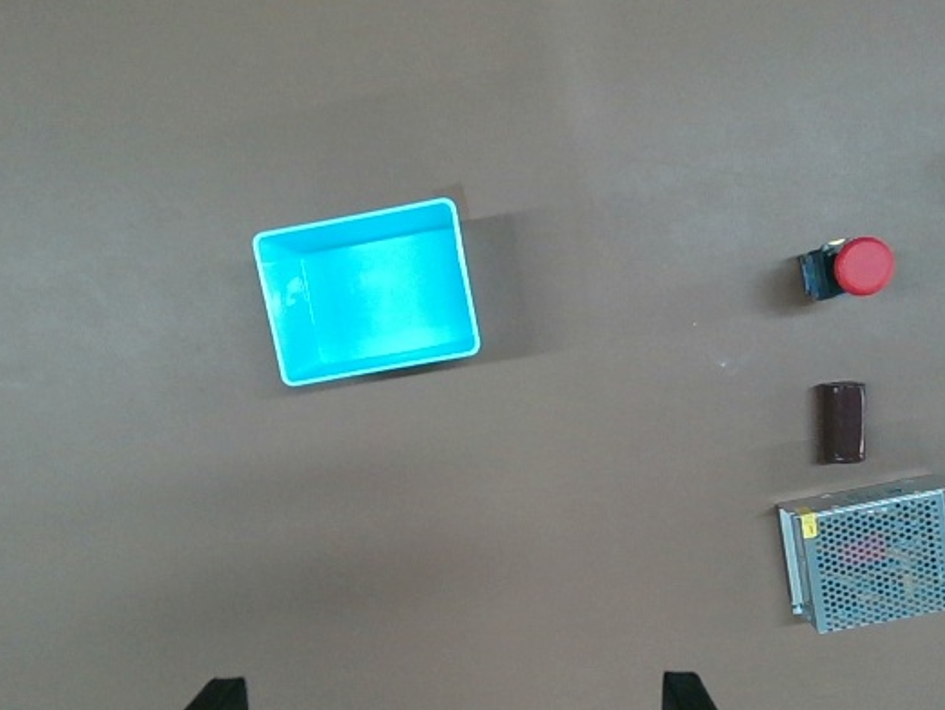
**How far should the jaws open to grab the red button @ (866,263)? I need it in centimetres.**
3.9 centimetres

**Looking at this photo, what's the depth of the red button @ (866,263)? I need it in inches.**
18.3 inches

